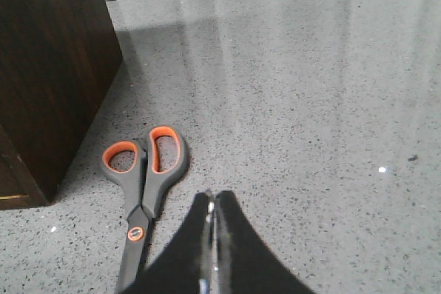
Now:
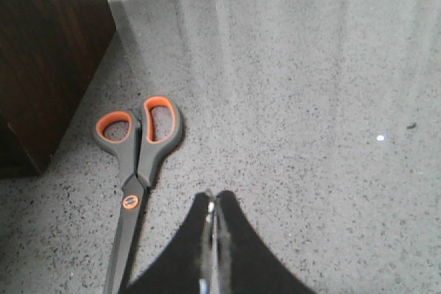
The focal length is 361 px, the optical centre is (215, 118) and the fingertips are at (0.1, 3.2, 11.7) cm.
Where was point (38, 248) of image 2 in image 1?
[44, 280]
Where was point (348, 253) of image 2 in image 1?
[352, 288]
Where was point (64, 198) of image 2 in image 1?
[69, 229]
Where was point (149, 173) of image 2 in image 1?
[154, 204]
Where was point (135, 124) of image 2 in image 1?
[141, 154]
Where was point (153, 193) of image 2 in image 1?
[158, 225]
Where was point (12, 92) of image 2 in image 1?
[23, 124]
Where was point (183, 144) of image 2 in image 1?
[188, 175]
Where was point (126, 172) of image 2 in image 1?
[131, 203]
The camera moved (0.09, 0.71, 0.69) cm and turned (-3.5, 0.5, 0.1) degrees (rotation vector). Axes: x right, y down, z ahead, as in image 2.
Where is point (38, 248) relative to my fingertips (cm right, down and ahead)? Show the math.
In image 1: (44, 280)
Lens distortion: small
With the camera's turn undone = (44, 280) rotated by (3.5, -0.5, -0.1) degrees = (45, 255)
Shift in x = 45 − 38 = 7 px, too small to triangulate
Depth ≈ 24.3 cm
Right of the camera ≈ -11.7 cm
Down from the camera ≈ 8.6 cm
From the fingertips = (right, down, depth) − fingertips = (-11.7, 8.6, 24.3) − (0.1, 3.2, 11.7) = (-11.8, 5.4, 12.6) cm
Between the fingers? no
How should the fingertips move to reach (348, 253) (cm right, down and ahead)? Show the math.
In image 1: (352, 288)
Lens distortion: small
With the camera's turn undone = (352, 288) rotated by (3.5, -0.5, -0.1) degrees = (345, 261)
Shift in y = 261 − 253 = 8 px, too small to triangulate
Depth ≈ 21.0 cm
Right of the camera ≈ 7.7 cm
Down from the camera ≈ 7.7 cm
From the fingertips = (right, down, depth) − fingertips = (7.7, 7.7, 21.0) − (0.1, 3.2, 11.7) = (7.6, 4.5, 9.3) cm
Between the fingers? no
